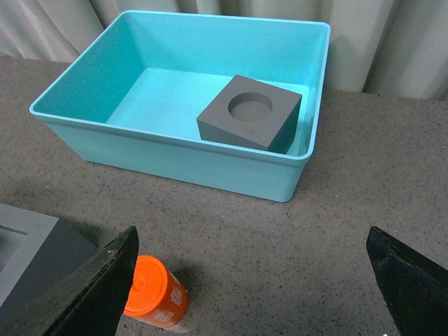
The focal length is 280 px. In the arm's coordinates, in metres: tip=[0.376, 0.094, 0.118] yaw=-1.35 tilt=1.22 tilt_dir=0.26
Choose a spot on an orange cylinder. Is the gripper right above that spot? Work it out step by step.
Orange cylinder: pixel (155, 292)
Where the gripper would land: (256, 335)
Error right in the picture ~ -0.072 m
Error up in the picture ~ 0.015 m
Picture right, in the arm's axes = (cos(yaw), sin(yaw)) = (cos(-1.35), sin(-1.35)) = (0.219, -0.976)
Picture up, in the arm's axes = (-sin(yaw), cos(yaw)) = (0.976, 0.219)
Move = error right * picture right + error up * picture up = -0.072 * (0.219, -0.976) + 0.015 * (0.976, 0.219) = (-0.001, 0.074) m
Goal = tip + move = (0.376, 0.094) + (-0.001, 0.074) = (0.375, 0.168) m
Length of the move = sqrt((-0.001)**2 + 0.074**2) = 0.074 m
Lined up (within 0.02 m)? 0.074 >= 0.02, so no
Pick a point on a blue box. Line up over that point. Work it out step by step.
Blue box: pixel (176, 159)
Where the gripper would land: (256, 335)
Error right in the picture ~ -0.077 m
Error up in the picture ~ 0.161 m
Picture right, in the arm's axes = (cos(yaw), sin(yaw)) = (cos(-1.35), sin(-1.35)) = (0.219, -0.976)
Picture up, in the arm's axes = (-sin(yaw), cos(yaw)) = (0.976, 0.219)
Move = error right * picture right + error up * picture up = -0.077 * (0.219, -0.976) + 0.161 * (0.976, 0.219) = (0.140, 0.110) m
Goal = tip + move = (0.376, 0.094) + (0.140, 0.110) = (0.516, 0.204) m
Length of the move = sqrt(0.140**2 + 0.110**2) = 0.178 m
Already lined up (within 0.02 m)? 0.178 >= 0.02, so no
